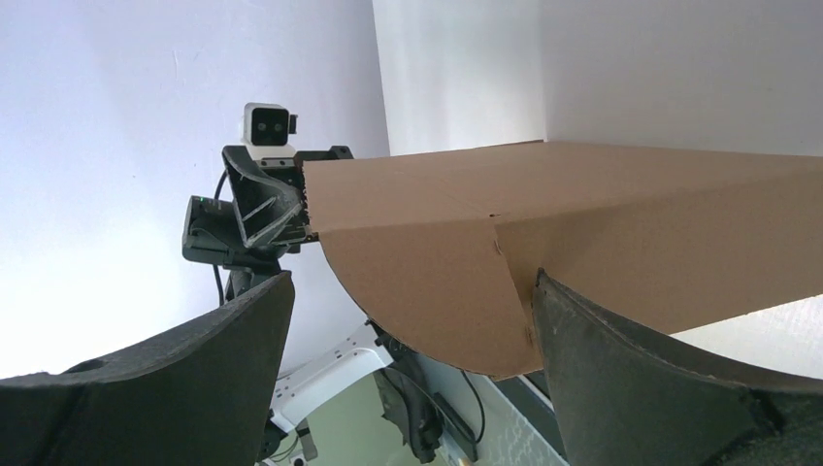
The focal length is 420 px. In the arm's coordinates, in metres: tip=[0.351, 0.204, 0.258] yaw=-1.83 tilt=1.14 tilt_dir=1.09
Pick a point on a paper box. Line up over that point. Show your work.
Paper box: pixel (675, 232)
Spot straight below the gripper: (774, 157)
Error right in the image ≈ 0.023 m (measured in the arm's xy plane; from this camera angle, the point appears left of the landing spot)
Error up in the image ≈ 0.002 m
Image right, in the arm's axes = (cos(yaw), sin(yaw)) = (cos(-1.83), sin(-1.83)) = (-0.256, -0.967)
Image up, in the arm's axes = (-sin(yaw), cos(yaw)) = (0.967, -0.256)
Move = error right × image right + error up × image up = 0.023 × (-0.256, -0.967) + 0.002 × (0.967, -0.256) = (-0.004, -0.023) m
Goal = tip + move = (0.351, 0.204) + (-0.004, -0.023) = (0.347, 0.181) m
Length of the move = √((-0.004)² + (-0.023)²) = 0.023 m
Already lined up (within 0.02 m)? 0.023 ≥ 0.02, so no
